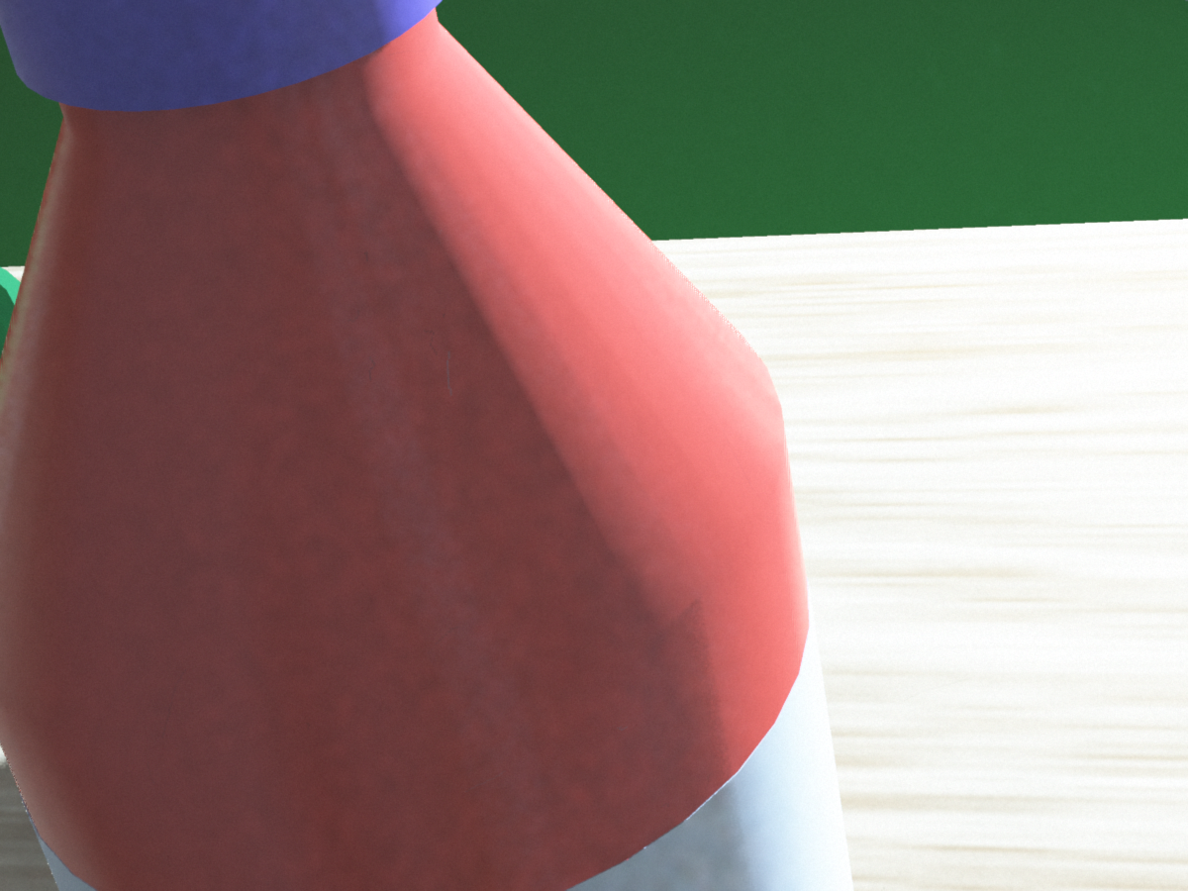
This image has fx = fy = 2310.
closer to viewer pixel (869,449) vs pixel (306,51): pixel (306,51)
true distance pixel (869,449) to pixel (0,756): 5.6 in
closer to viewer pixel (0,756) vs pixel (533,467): pixel (533,467)
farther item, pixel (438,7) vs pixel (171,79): pixel (438,7)
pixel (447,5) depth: 135.7 in
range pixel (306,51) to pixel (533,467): 1.2 in
